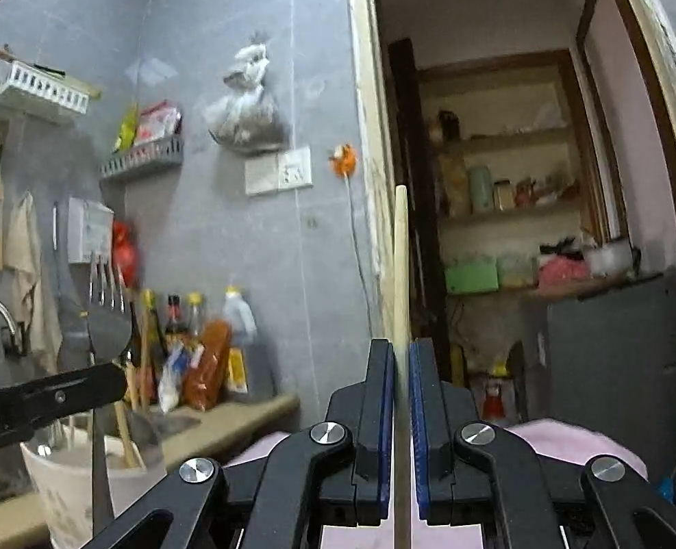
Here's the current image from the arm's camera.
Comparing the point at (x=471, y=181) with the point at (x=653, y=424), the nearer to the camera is the point at (x=653, y=424).
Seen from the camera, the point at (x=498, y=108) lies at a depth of 2.06 meters.
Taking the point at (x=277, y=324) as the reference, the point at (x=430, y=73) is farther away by 1.11 meters.
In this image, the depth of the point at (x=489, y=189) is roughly 2.03 meters.
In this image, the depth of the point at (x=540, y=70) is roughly 1.90 meters.
